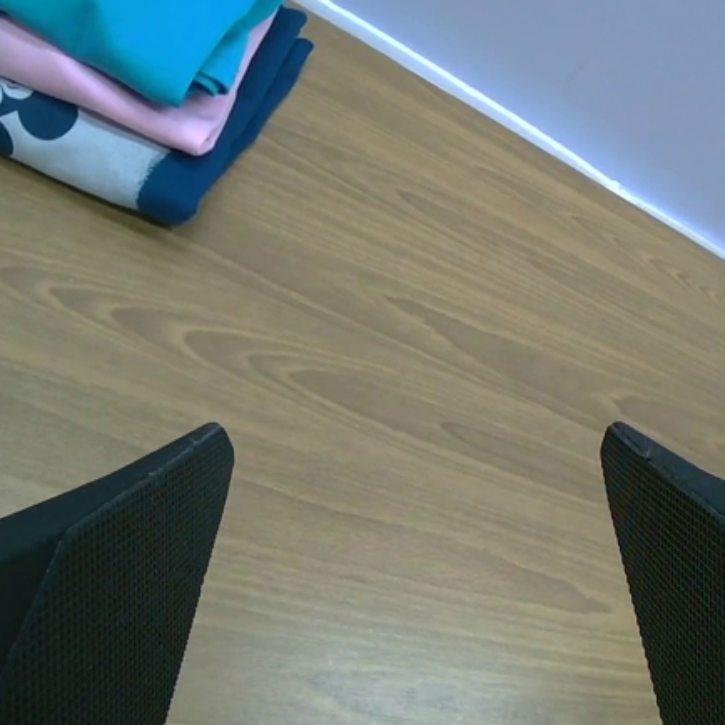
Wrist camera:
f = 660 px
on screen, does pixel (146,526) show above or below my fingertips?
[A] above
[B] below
[B] below
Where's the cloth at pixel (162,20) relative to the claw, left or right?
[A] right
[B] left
[B] left
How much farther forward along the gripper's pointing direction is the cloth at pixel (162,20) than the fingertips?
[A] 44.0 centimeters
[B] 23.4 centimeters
[B] 23.4 centimeters
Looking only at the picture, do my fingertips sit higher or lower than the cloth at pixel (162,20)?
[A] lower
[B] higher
[A] lower
